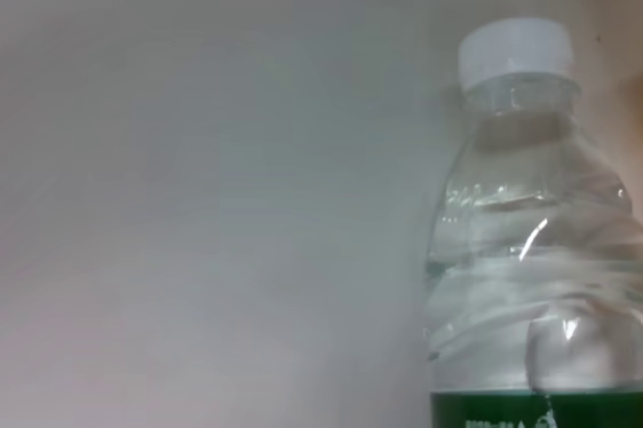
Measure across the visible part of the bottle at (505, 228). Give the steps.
Real size ≈ 5.5 cm
Endpoints: (432, 234), (635, 220)
Size in the image = √((635 − 432)² + (234 − 220)²) = 203 px
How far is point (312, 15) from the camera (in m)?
0.228
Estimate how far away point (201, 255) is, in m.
0.204
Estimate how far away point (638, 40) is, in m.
0.234
